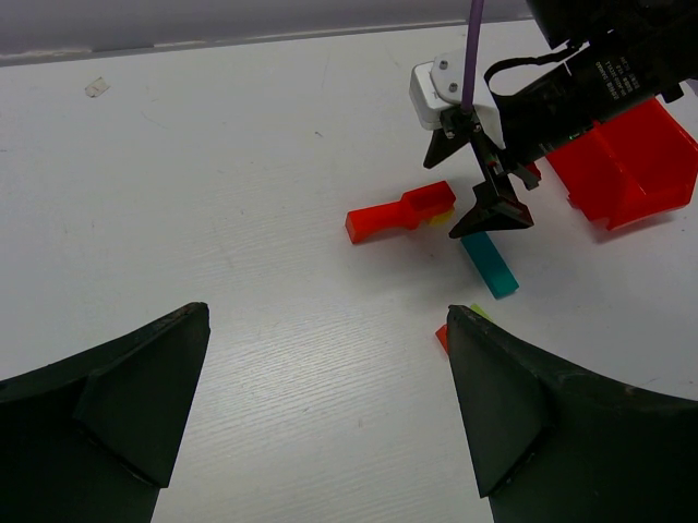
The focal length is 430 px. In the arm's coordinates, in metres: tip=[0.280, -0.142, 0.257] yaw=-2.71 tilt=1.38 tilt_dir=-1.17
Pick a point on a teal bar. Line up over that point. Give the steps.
Teal bar: at (483, 253)
Spot straight below the gripper: (289, 420)
Error right in the picture ≈ 0.193 m
Error up in the picture ≈ 0.171 m
Picture right, in the arm's axes = (cos(yaw), sin(yaw)) = (cos(-2.71), sin(-2.71)) = (-0.908, -0.418)
Picture up, in the arm's axes = (-sin(yaw), cos(yaw)) = (0.418, -0.908)
Move = error right × picture right + error up × picture up = 0.193 × (-0.908, -0.418) + 0.171 × (0.418, -0.908) = (-0.104, -0.236) m
Target = tip + move = (0.280, -0.142) + (-0.104, -0.236) = (0.176, -0.378) m
Distance to move = √((-0.104)² + (-0.236)²) = 0.258 m
Lined up before the move (within 0.02 m)? 0.258 ≥ 0.02, so no
